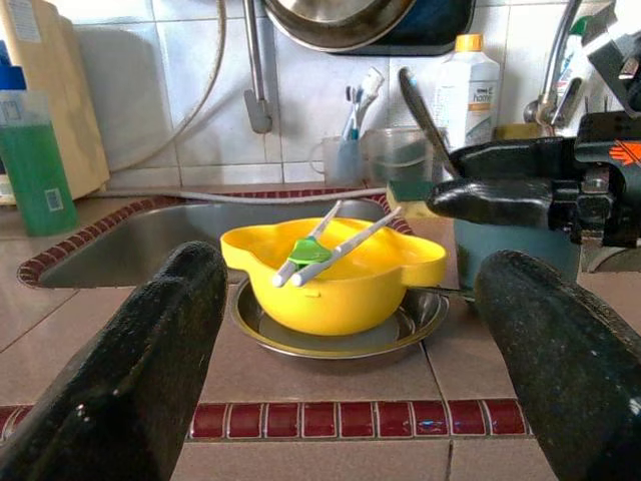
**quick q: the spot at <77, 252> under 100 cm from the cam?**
Yes.

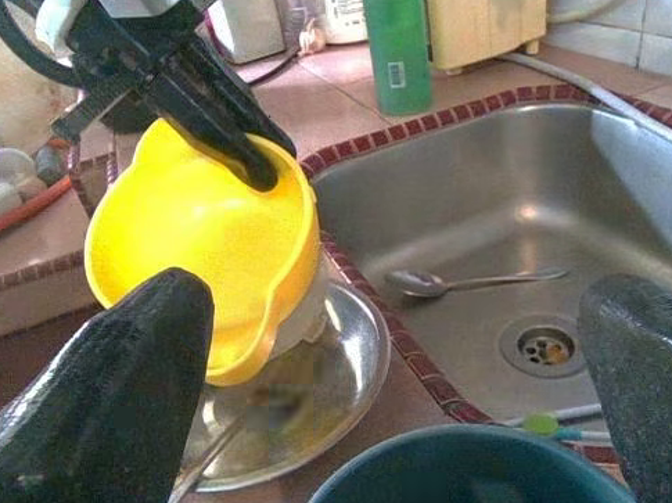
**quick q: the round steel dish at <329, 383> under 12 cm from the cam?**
No.

